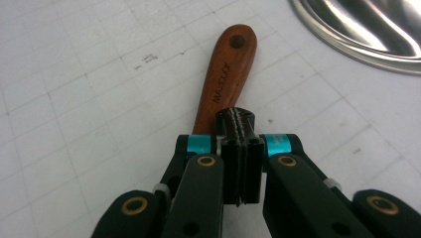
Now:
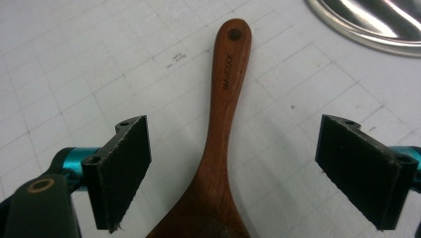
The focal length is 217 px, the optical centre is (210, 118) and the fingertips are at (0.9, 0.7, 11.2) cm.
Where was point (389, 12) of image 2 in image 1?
[380, 23]
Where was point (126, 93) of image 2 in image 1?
[86, 95]
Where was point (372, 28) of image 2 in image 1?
[362, 39]
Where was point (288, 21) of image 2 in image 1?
[272, 26]
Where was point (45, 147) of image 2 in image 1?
out of view
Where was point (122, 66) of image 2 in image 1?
[85, 65]
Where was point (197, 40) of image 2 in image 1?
[171, 41]
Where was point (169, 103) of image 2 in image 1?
[132, 109]
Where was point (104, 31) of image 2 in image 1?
[71, 25]
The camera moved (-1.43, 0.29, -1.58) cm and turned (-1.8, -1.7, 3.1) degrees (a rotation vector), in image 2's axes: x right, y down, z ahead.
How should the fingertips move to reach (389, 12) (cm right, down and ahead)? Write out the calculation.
In image 1: (380, 23)
Lens distortion: small
With the camera's turn undone = (380, 23) rotated by (1.8, 1.7, -3.1) degrees = (388, 3)
Parallax in y = 3 - 12 = -9 px, too small to triangulate
Depth by eye ~ 14.1 cm
Right of the camera ~ 11.8 cm
Down from the camera ~ -7.0 cm
From the fingertips = (right, down, depth) - fingertips = (11.8, -7.0, 14.1) - (0.9, 0.7, 11.2) = (10.9, -7.7, 2.9) cm
Between the fingers? no
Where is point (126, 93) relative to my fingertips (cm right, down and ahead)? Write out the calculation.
In image 1: (86, 95)
Lens distortion: small
With the camera's turn undone = (86, 95) rotated by (1.8, 1.7, -3.1) degrees = (93, 95)
Parallax in x = 93 - 126 = -33 px
Pixels from centre = 93 - 210 = -117 px
Depth = (focal length * move right - pixels from centre * move ahead) / parallax = (217 * (-1.43) - (-117) * (-1.58)) / (-33) = (-310.31 - 184.86) / (-33) = -495.17 / (-33) = 15.0 cm
Right of the camera = (x - centre x) * depth / focal length = (126 - 210) * 15.0 / 217 = -5.8 cm
Down from the camera = (y - centre y) * depth / focal length = (93 - 118) * 15.0 / 217 = -1.7 cm
From the fingertips = (right, down, depth) - fingertips = (-5.8, -1.7, 15.0) - (0.9, 0.7, 11.2) = (-6.7, -2.4, 3.8) cm
Between the fingers? no
